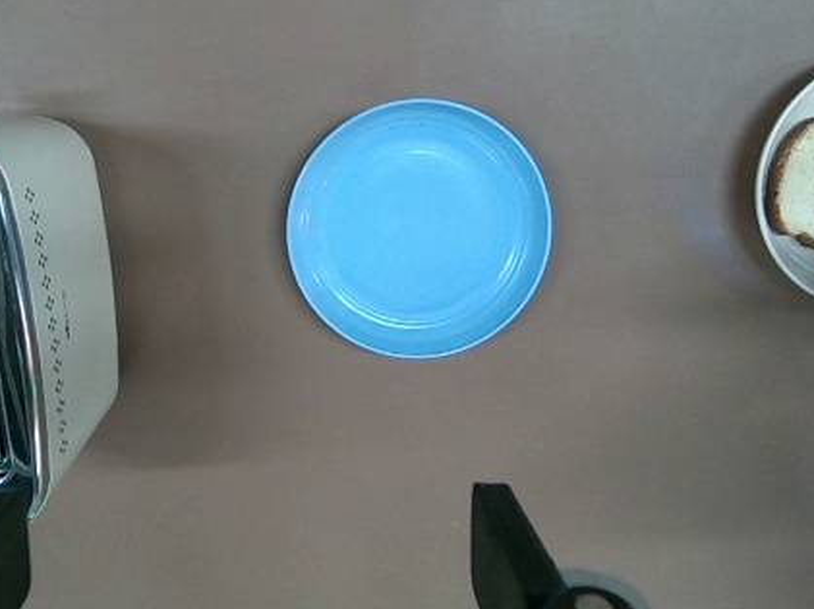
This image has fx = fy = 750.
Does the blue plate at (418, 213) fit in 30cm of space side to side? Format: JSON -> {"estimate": true}
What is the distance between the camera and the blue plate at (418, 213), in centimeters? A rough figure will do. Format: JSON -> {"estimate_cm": 58}
